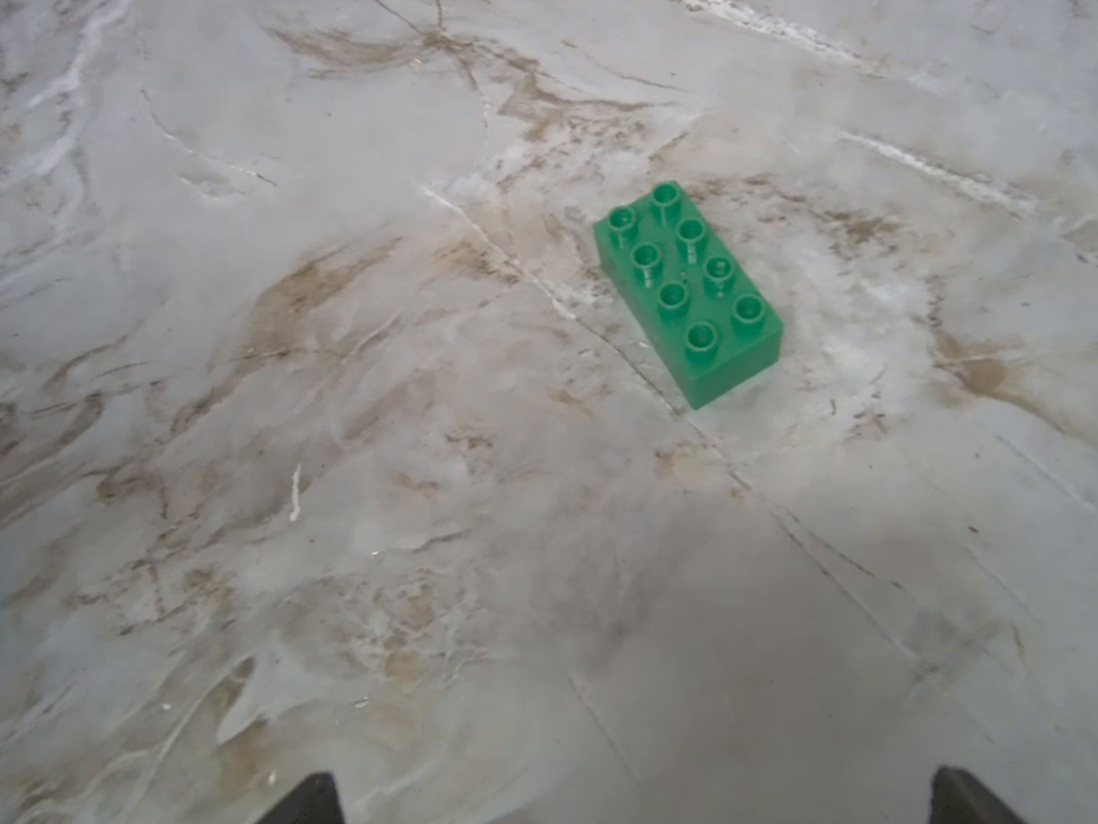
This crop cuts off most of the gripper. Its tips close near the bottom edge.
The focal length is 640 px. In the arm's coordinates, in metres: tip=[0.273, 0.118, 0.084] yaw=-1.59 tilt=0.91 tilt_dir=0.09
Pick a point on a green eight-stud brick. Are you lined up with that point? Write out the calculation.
Green eight-stud brick: at (689, 295)
Spot straight below the gripper: (683, 791)
Gap right in the image ≈ 0.007 m
Gap up in the image ≈ 0.122 m
Image right, in the arm's axes = (cos(yaw), sin(yaw)) = (cos(-1.59), sin(-1.59)) = (-0.019, -1.000)
Image up, in the arm's axes = (-sin(yaw), cos(yaw)) = (1.000, -0.019)
Move = gap right · image right + gap up · image up = 0.007 · (-0.019, -1.000) + 0.122 · (1.000, -0.019) = (0.122, -0.009) m
Target = tip + move = (0.273, 0.118) + (0.122, -0.009) = (0.395, 0.109) m
Distance to move = √(0.122² + (-0.009)²) = 0.122 m
Lined up (within 0.02 m)? 0.122 ≥ 0.02, so no
